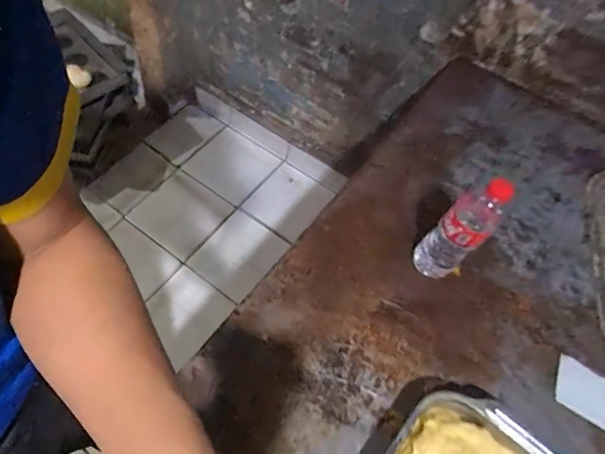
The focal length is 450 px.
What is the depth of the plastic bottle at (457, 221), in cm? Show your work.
Edge pixels: (507, 180), (423, 275)
True size ≈ 19.3 cm
Size in the image = √((507 − 423)² + (275 − 180)²) = 127 px
Distance = focal length × true size ÷ size in the image = 450 × 19.3 ÷ 127 = 68.4 cm
